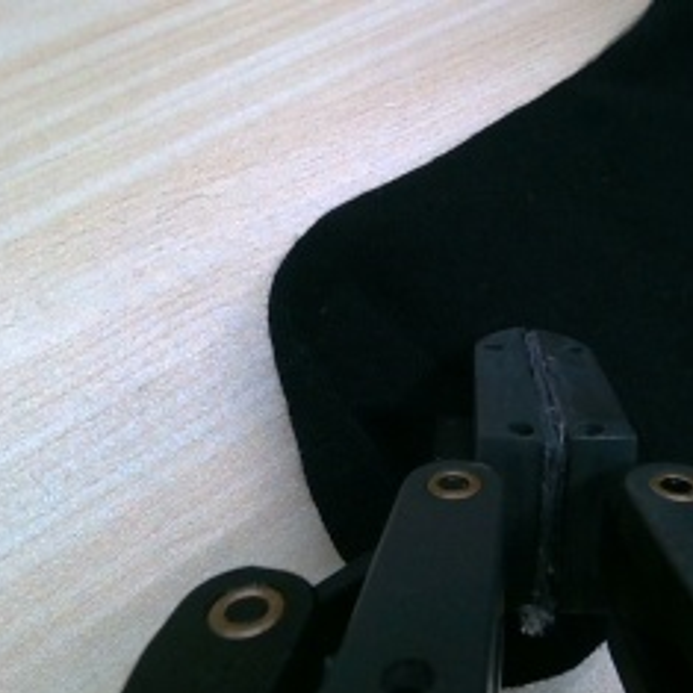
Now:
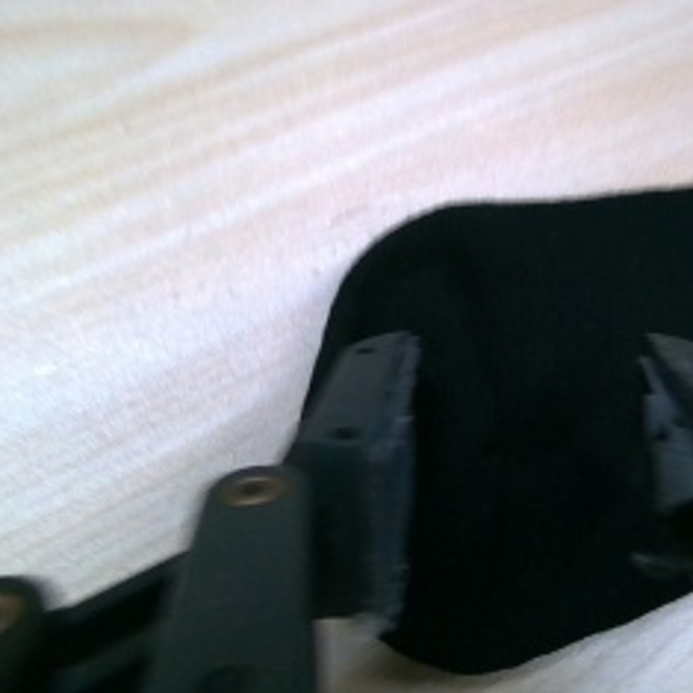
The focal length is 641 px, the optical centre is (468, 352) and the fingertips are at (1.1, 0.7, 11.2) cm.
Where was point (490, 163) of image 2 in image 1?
[341, 135]
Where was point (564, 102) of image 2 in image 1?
[427, 62]
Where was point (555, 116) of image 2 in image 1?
[415, 78]
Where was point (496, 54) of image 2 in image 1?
[347, 17]
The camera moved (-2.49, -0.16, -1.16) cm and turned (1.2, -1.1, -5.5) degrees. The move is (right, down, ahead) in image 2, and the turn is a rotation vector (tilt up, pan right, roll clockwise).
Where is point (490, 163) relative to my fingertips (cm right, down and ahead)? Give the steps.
In image 1: (341, 135)
Lens distortion: small
With the camera's turn undone = (341, 135) rotated by (-1.2, 1.1, 5.5) degrees = (375, 140)
Shift in x = 375 - 490 = -115 px
Pixels from centre = 375 - 468 = -93 px
Depth = (focal length * move right - pixels from centre * move ahead) / shift = (641 * (-2.49) - (-93) * (-1.16)) / (-115) = (-1596.09 - 107.88) / (-115) = -1703.97 / (-115) = 14.8 cm
Right of the camera = (x - centre x) * depth / focal length = (490 - 468) * 14.8 / 641 = 0.5 cm
Down from the camera = (y - centre y) * depth / focal length = (163 - 352) * 14.8 / 641 = -4.4 cm
From the fingertips = (right, down, depth) - fingertips = (0.5, -4.4, 14.8) - (1.1, 0.7, 11.2) = (-0.6, -5.1, 3.6) cm
Between the fingers? no
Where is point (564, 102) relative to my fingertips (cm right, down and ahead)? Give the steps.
In image 1: (427, 62)
Lens distortion: small
With the camera's turn undone = (427, 62) rotated by (-1.2, 1.1, 5.5) degrees = (467, 76)
Shift in x = 467 - 564 = -97 px
Pixels from centre = 467 - 468 = -1 px
Depth = (focal length * move right - pixels from centre * move ahead) / shift = (641 * (-2.49) - (-1) * (-1.16)) / (-97) = (-1596.09 - 1.16) / (-97) = -1597.25 / (-97) = 16.5 cm
Right of the camera = (x - centre x) * depth / focal length = (564 - 468) * 16.5 / 641 = 2.5 cm
Down from the camera = (y - centre y) * depth / focal length = (102 - 352) * 16.5 / 641 = -6.4 cm
From the fingertips = (right, down, depth) - fingertips = (2.5, -6.4, 16.5) - (1.1, 0.7, 11.2) = (1.4, -7.1, 5.3) cm
Between the fingers? no
